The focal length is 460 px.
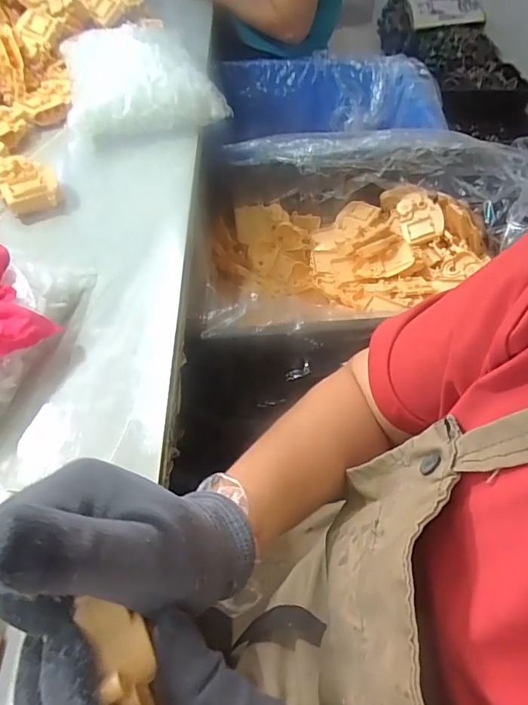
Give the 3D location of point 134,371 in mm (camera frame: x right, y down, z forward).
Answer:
(-120, 18, 425)

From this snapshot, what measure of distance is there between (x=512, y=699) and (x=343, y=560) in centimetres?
9.2

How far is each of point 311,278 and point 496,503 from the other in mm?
648

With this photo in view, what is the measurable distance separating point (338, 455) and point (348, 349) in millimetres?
273

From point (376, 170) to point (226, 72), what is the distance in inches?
20.90

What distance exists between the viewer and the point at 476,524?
0.645 feet

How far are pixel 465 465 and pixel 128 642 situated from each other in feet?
0.510

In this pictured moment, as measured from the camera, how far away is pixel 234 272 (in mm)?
809

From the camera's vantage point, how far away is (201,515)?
0.210m

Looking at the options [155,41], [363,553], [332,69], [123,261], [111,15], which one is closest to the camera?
[363,553]

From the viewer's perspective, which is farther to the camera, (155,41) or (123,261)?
(155,41)

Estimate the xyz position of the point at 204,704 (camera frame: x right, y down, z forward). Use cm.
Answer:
(-2.1, 12.4, 16.2)

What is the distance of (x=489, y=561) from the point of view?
0.611 feet

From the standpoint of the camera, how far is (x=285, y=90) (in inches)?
42.65

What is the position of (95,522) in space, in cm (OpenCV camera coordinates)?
(-5.9, 5.9, 16.0)

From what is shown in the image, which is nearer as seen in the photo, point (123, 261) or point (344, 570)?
point (344, 570)

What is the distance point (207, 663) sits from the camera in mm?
170

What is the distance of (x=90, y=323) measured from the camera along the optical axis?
18.18 inches

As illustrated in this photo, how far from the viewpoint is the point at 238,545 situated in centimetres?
21.5

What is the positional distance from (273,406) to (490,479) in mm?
444

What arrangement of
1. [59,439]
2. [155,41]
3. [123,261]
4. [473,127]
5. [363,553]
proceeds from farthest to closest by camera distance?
[473,127] → [155,41] → [123,261] → [59,439] → [363,553]

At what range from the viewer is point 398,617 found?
16.9cm

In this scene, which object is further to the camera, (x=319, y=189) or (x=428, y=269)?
(x=319, y=189)
